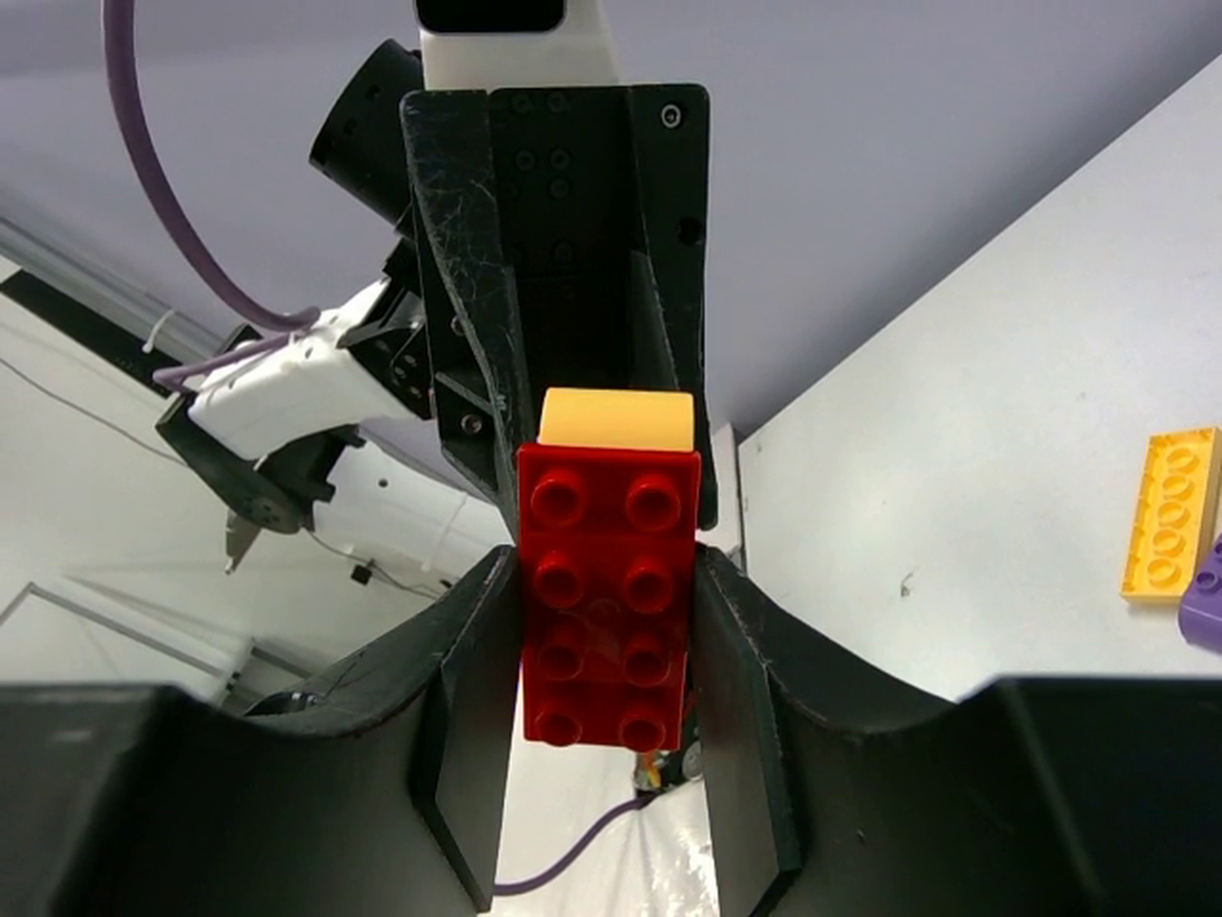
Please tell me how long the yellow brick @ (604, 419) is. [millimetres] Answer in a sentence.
I'd put the yellow brick @ (604, 419) at 27 millimetres.

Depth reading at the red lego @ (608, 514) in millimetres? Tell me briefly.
130 millimetres, roughly.

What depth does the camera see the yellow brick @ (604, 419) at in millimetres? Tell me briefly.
Depth: 138 millimetres.

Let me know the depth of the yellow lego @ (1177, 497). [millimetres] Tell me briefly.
372 millimetres or so.

